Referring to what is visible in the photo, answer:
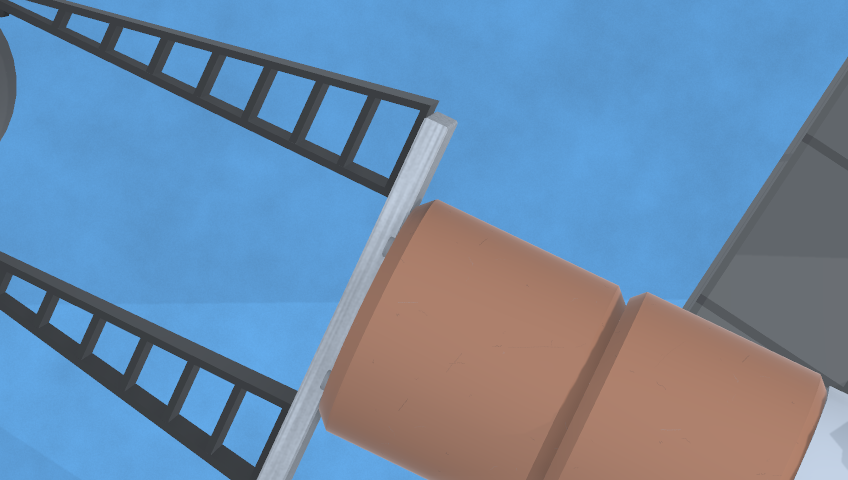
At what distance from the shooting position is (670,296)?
74.26 inches

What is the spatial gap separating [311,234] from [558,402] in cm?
115.1

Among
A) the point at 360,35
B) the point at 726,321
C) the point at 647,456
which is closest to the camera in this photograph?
the point at 647,456

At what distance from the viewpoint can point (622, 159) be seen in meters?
1.885

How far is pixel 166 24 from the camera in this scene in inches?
74.17

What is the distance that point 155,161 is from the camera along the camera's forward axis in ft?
6.184

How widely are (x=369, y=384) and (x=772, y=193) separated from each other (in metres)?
0.227

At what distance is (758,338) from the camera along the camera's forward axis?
938mm

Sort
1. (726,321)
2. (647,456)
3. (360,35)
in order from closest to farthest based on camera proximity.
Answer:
(647,456), (726,321), (360,35)

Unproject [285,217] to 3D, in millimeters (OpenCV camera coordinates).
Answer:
(-79, -13, 1885)

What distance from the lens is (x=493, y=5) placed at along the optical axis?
1884 mm

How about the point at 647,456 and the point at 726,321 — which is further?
the point at 726,321

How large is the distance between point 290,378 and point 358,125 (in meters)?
1.133

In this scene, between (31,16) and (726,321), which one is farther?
(726,321)

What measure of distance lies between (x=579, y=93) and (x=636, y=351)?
3.766 feet

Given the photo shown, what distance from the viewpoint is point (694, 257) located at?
6.187 ft

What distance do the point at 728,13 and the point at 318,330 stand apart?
29.4 centimetres

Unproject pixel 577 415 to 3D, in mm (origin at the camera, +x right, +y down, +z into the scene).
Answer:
(34, 39, 740)

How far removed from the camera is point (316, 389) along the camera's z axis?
2.508 feet

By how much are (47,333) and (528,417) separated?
119 mm

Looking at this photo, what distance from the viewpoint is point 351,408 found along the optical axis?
0.751m

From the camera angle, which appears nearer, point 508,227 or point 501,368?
point 501,368

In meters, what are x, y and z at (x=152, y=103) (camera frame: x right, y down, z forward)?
(-0.154, -0.077, 1.885)
